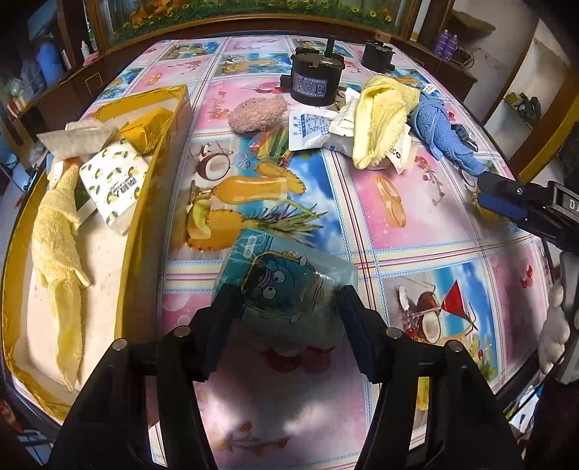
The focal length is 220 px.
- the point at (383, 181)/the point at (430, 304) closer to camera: the point at (430, 304)
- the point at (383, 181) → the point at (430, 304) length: 11 cm
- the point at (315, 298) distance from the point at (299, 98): 23 cm
